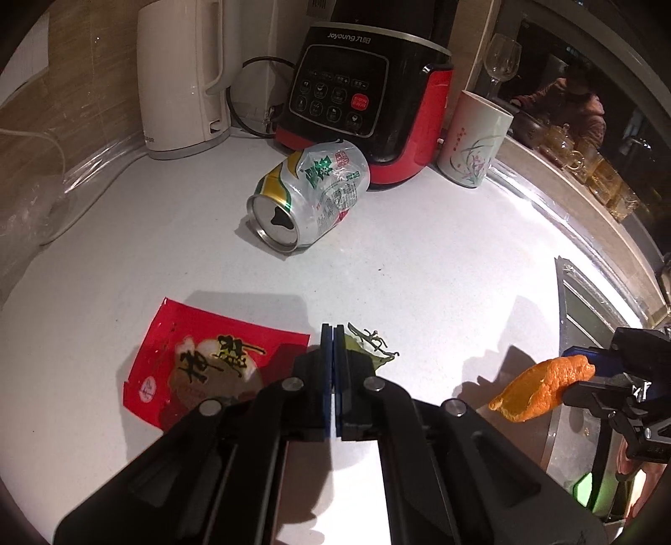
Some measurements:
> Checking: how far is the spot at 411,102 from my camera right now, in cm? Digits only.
21.6
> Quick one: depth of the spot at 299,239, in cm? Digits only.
18.9
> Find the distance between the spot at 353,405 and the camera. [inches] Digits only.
2.9
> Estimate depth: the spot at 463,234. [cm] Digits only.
27.3
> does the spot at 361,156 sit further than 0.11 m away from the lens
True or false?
True
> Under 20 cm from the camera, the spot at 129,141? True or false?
False
